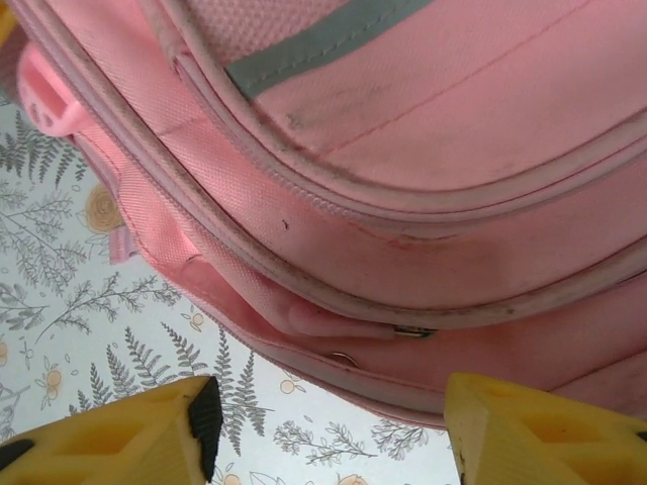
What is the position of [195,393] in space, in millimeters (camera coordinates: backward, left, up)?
(-79, 27, -31)

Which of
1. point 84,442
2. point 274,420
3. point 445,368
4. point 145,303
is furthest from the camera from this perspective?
point 145,303

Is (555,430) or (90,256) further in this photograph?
(90,256)

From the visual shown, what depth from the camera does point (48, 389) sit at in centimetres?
28.1

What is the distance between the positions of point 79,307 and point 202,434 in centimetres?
25.3

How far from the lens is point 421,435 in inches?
8.14

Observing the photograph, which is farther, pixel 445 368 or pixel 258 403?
pixel 258 403

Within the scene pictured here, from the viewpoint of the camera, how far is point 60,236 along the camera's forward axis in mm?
300

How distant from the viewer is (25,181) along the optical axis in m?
0.320

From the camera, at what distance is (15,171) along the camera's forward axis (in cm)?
32.5

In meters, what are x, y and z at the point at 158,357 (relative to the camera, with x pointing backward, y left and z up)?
(-0.259, 0.111, -0.076)

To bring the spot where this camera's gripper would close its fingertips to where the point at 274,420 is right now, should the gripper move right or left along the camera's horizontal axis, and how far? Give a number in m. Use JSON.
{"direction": "left", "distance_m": 0.032}

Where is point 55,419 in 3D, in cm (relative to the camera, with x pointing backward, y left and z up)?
(-27.5, 19.1, -12.5)

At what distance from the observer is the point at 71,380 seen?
276mm

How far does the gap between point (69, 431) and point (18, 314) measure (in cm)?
30.5

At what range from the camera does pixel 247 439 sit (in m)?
0.233

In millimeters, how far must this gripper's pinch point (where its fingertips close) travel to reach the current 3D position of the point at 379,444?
142

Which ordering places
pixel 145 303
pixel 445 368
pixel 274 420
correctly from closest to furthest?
pixel 445 368
pixel 274 420
pixel 145 303

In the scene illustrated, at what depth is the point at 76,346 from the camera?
0.280m

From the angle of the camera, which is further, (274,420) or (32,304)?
(32,304)

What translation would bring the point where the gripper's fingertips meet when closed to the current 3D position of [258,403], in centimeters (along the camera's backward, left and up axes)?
(-14.1, 4.2, -6.1)

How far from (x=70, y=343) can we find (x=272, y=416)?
0.164 meters

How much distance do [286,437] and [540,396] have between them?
0.604 ft

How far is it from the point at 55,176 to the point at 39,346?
0.431 ft

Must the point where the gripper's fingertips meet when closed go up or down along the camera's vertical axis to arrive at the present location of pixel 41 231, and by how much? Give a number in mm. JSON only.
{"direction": "up", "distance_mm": 44}

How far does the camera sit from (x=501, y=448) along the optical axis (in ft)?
0.215

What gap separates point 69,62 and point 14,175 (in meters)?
0.296
